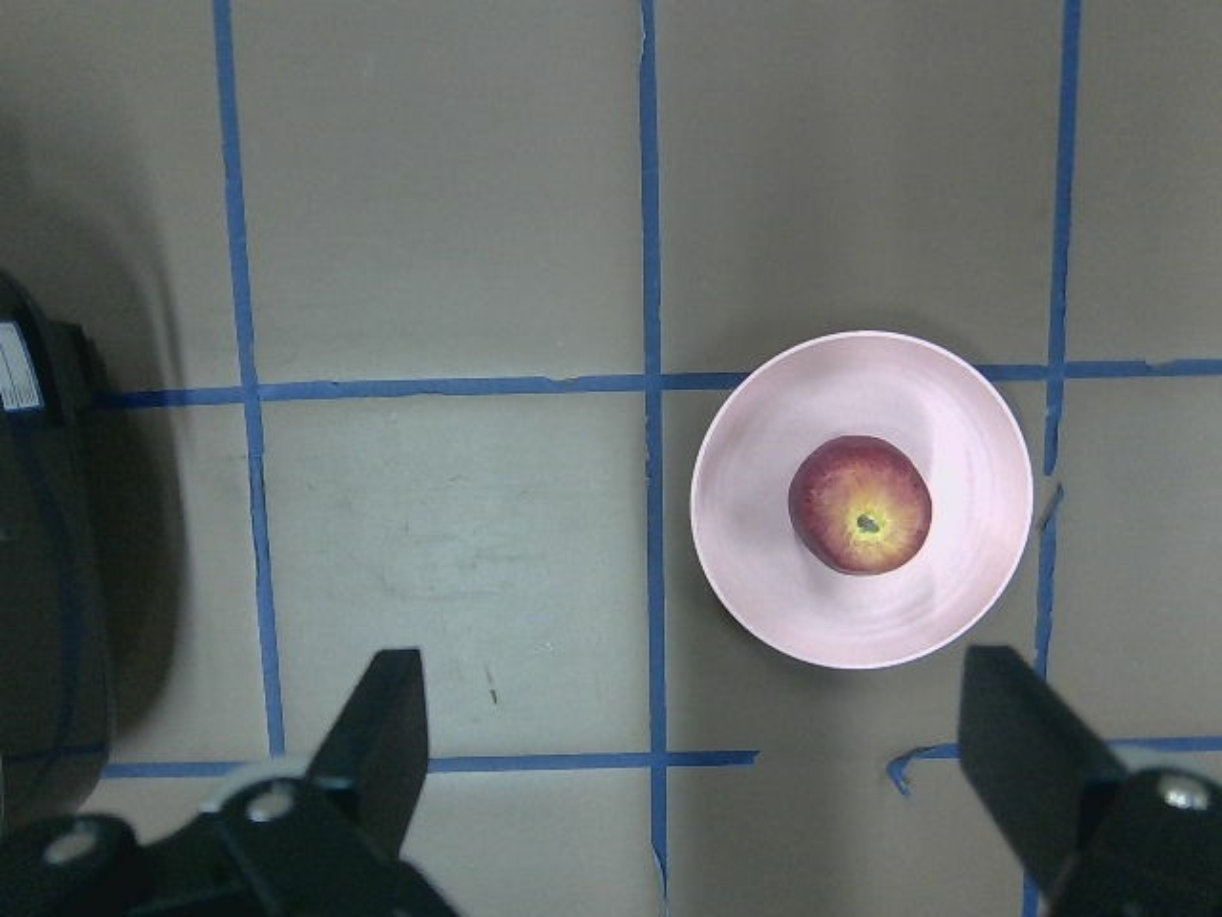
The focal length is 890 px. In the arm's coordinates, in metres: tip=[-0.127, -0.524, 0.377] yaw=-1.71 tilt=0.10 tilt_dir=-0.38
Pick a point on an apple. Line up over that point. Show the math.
Apple: pixel (860, 495)
Where the gripper would land: (645, 452)
Gap right in the image ≈ 0.110 m
Gap up in the image ≈ -0.017 m
Image right, in the arm's axes = (cos(yaw), sin(yaw)) = (cos(-1.71), sin(-1.71)) = (-0.139, -0.990)
Image up, in the arm's axes = (-sin(yaw), cos(yaw)) = (0.990, -0.139)
Move = gap right · image right + gap up · image up = 0.110 · (-0.139, -0.990) + (-0.017) · (0.990, -0.139) = (-0.032, -0.107) m
New position = tip + move = (-0.127, -0.524) + (-0.032, -0.107) = (-0.159, -0.631) m
Distance to move = √((-0.032)² + (-0.107)²) = 0.112 m
Lined up to begin with (within 0.02 m)? 0.112 ≥ 0.02, so no
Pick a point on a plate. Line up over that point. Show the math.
Plate: pixel (892, 386)
Where the gripper would land: (645, 452)
Gap right in the image ≈ 0.144 m
Gap up in the image ≈ 0.037 m
Image right, in the arm's axes = (cos(yaw), sin(yaw)) = (cos(-1.71), sin(-1.71)) = (-0.139, -0.990)
Image up, in the arm's axes = (-sin(yaw), cos(yaw)) = (0.990, -0.139)
Move = gap right · image right + gap up · image up = 0.144 · (-0.139, -0.990) + 0.037 · (0.990, -0.139) = (0.017, -0.148) m
New position = tip + move = (-0.127, -0.524) + (0.017, -0.148) = (-0.110, -0.672) m
Distance to move = √(0.017² + (-0.148)²) = 0.149 m
Lined up to begin with (within 0.02 m)? 0.149 ≥ 0.02, so no
